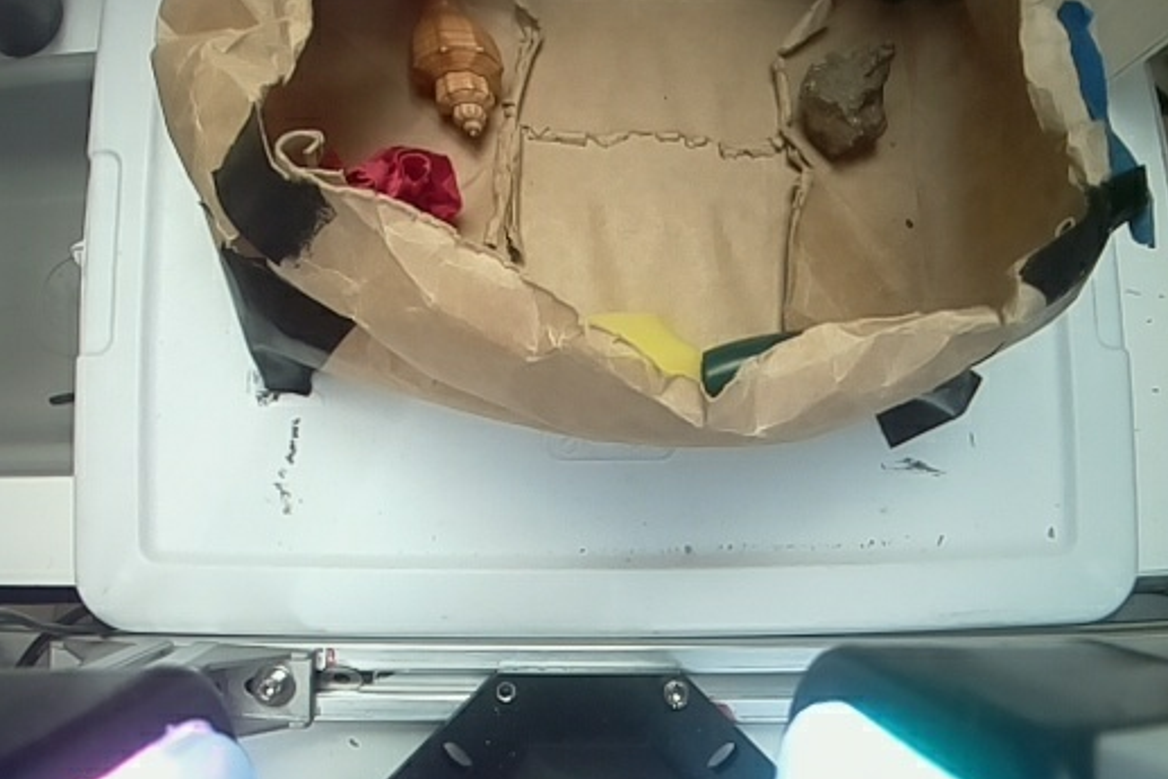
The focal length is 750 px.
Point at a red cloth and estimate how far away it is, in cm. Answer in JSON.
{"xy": [407, 177], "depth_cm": 24.8}
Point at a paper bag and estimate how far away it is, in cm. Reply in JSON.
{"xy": [475, 319], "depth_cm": 15.9}
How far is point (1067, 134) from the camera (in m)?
0.169
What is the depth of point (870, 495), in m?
0.273
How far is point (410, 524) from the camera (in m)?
0.278
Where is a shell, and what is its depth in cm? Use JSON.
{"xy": [448, 53], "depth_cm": 25.7}
